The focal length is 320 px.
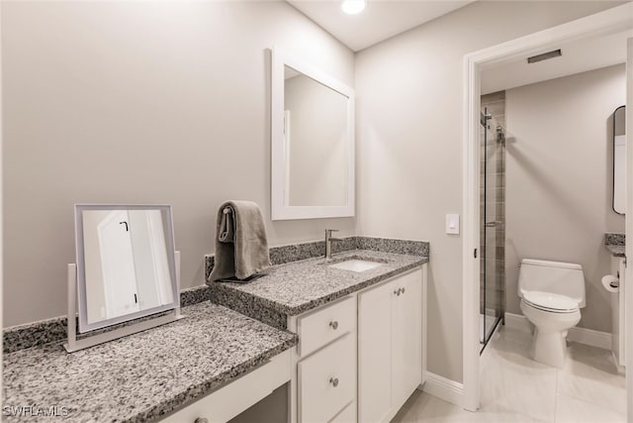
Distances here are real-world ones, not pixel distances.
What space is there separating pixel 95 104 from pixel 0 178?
86 centimetres

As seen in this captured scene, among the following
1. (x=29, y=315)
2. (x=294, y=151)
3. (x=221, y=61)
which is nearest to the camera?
(x=29, y=315)

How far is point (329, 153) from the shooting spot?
2164mm

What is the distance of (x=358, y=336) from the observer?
1.43 meters

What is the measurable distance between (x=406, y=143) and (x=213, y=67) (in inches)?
49.5

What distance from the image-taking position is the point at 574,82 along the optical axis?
2674 mm

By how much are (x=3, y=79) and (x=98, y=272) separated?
0.66 m

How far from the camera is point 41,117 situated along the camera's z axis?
1.05m

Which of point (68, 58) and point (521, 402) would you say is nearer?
point (68, 58)

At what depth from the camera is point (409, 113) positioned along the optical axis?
2102 millimetres

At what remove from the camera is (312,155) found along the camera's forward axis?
203cm

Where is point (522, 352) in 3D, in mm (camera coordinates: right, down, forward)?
(1628, 1109, 2543)

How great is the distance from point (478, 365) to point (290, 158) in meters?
1.64

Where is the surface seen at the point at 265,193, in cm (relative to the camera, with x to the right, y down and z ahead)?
(-28, -10, 176)

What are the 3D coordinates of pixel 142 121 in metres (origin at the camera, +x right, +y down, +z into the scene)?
(-0.69, -0.36, 1.28)

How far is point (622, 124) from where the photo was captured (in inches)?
97.7

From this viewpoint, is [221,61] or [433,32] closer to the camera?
[221,61]

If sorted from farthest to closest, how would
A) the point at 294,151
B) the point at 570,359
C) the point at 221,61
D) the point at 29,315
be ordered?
the point at 570,359, the point at 294,151, the point at 221,61, the point at 29,315

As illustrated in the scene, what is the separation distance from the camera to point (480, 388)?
6.69 feet

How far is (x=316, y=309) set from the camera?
122 centimetres

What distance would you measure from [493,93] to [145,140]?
3.08 metres

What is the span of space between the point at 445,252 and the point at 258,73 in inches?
58.6

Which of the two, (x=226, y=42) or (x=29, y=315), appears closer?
(x=29, y=315)
